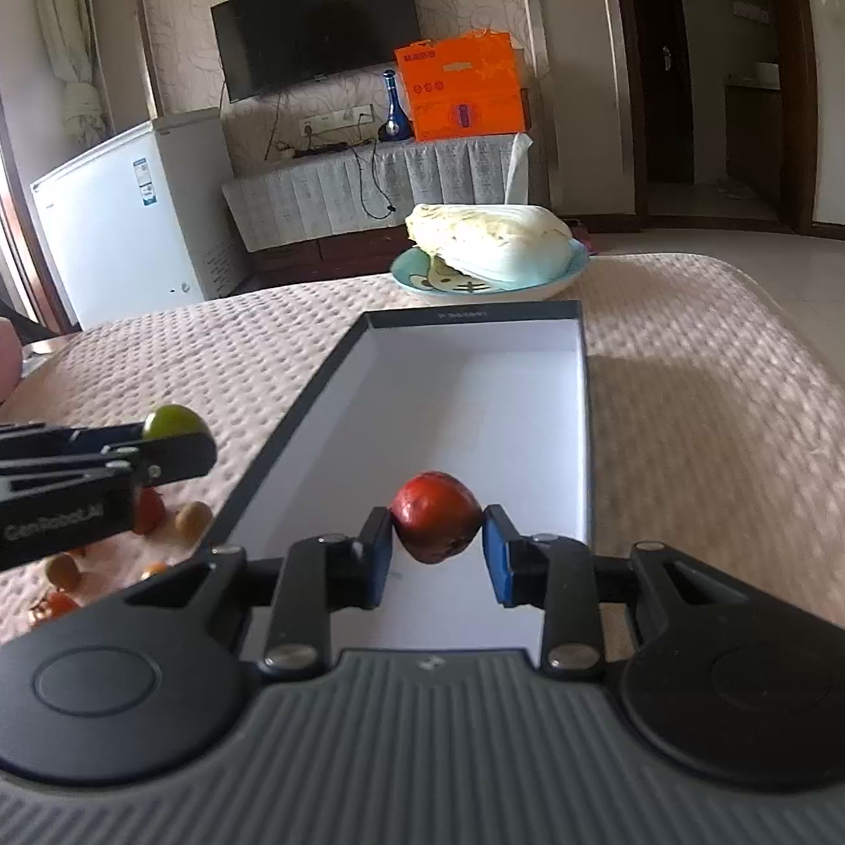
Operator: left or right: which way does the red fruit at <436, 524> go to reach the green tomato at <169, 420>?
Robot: Left.
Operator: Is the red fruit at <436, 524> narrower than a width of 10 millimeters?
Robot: No.
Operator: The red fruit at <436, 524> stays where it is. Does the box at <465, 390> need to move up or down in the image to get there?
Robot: Down.
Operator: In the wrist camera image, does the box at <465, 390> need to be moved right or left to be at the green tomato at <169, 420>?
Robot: Left.
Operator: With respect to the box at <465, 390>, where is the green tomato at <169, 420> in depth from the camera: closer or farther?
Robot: Closer.
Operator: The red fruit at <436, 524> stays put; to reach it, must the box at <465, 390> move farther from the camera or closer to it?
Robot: Closer.
